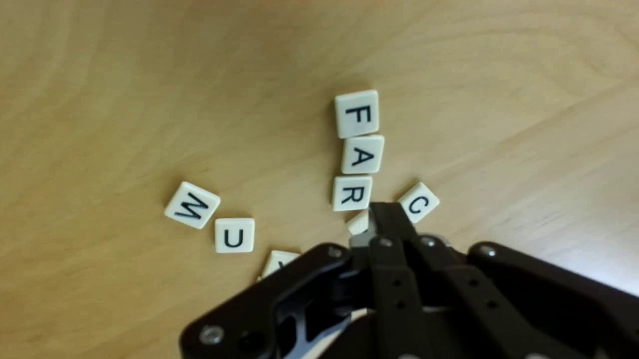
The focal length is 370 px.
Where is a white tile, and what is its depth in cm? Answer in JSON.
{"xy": [193, 203], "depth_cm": 16.1}
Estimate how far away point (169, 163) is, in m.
0.154
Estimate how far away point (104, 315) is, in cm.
18.9
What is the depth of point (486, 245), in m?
0.124
